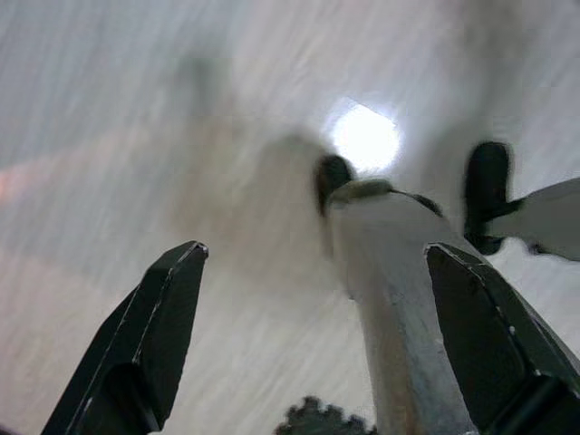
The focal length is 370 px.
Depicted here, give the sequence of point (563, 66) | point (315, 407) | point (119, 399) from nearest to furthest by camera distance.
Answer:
1. point (119, 399)
2. point (563, 66)
3. point (315, 407)

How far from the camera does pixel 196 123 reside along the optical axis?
64.7 centimetres

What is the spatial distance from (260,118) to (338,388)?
20.99 inches

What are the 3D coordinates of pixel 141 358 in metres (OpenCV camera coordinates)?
(-0.028, 0.026, 0.067)

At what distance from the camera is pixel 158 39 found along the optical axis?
0.610m

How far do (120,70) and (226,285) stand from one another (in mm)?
424

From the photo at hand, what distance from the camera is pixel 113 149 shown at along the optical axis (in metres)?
0.669

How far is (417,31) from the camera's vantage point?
0.553m

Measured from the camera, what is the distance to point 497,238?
0.582 meters

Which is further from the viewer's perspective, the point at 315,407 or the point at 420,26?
the point at 315,407

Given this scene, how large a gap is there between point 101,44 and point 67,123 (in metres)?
0.154

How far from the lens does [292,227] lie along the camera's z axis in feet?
2.150

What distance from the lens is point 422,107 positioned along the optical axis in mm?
583

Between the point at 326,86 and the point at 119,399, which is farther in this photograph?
the point at 326,86

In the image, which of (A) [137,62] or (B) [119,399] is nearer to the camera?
(B) [119,399]

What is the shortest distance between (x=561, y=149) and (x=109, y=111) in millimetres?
763

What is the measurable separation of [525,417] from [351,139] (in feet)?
1.861

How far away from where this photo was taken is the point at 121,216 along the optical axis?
0.701 meters

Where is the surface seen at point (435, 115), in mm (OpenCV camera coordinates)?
(229, -161, 585)

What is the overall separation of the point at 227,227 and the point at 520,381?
2.051 feet

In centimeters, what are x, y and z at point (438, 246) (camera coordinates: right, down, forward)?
(4.4, 0.9, 11.1)

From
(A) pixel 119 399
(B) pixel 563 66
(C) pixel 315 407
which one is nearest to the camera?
(A) pixel 119 399

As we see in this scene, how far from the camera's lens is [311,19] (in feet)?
1.864
